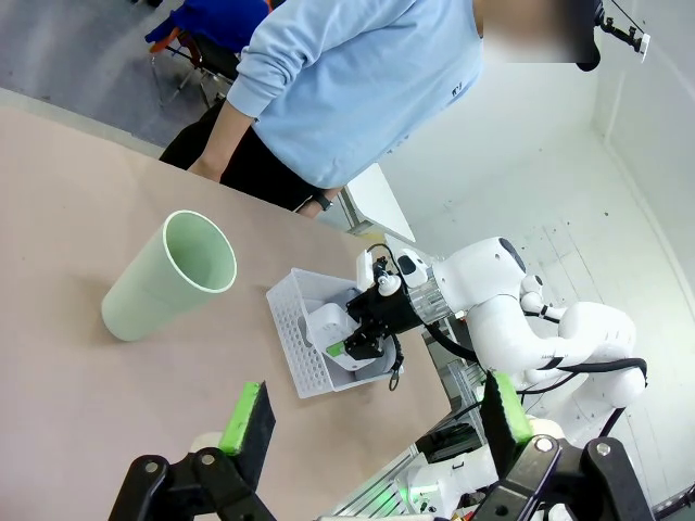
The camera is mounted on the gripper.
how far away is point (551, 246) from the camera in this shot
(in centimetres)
The camera is 302 centimetres from point (551, 246).
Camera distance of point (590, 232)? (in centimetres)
286 centimetres from the camera.
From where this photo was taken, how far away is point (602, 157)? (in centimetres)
It's 290 centimetres away.
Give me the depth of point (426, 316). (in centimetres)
The camera is 60 centimetres from point (426, 316).
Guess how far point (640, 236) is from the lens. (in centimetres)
I'd say 260 centimetres.
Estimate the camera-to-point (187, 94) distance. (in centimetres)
Point (187, 94) sits about 239 centimetres away.
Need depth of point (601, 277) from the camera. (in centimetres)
Estimated at 275 centimetres.
